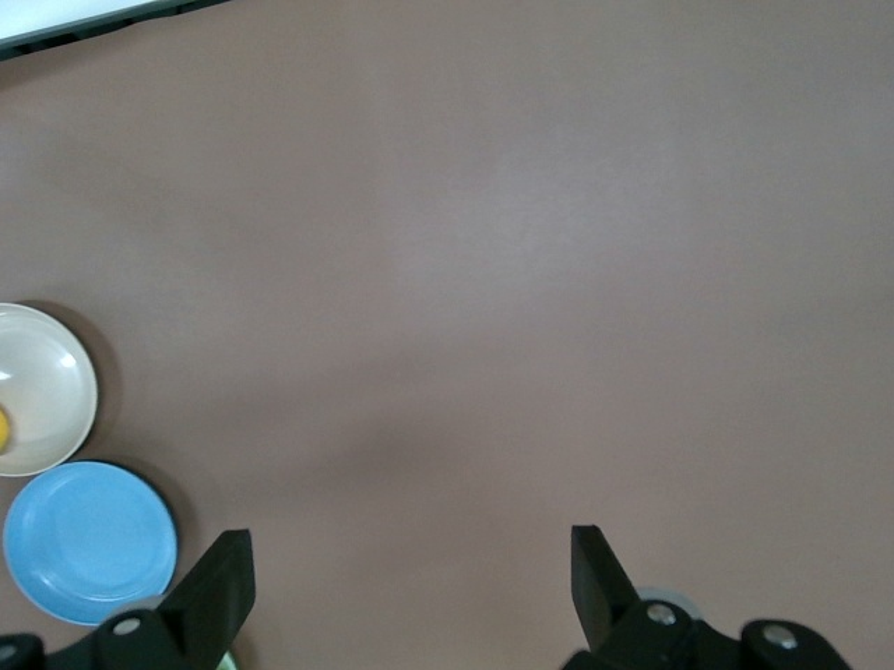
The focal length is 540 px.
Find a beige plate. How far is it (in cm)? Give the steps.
Location: (42, 384)
Edge pixels: (49, 316), (49, 469)
Span in the image = 469 - 316 = 153 px
True span ~ 17.8 cm
Depth = focal length * true span / span in the image = 540 * 17.8 / 153 = 62.8 cm
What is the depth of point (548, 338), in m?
0.616
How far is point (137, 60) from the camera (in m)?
0.592
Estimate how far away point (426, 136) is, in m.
0.595
